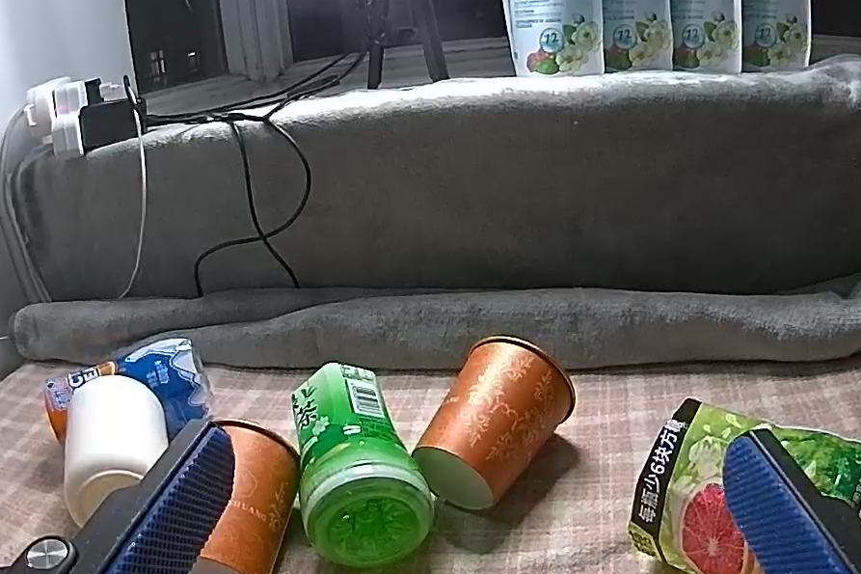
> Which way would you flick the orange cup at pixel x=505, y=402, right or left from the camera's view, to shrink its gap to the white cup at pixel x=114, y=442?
left
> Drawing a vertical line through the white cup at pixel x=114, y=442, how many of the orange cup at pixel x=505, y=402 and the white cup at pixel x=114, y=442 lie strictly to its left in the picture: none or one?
none
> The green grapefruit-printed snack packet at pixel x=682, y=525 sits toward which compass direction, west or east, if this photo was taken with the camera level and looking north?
east
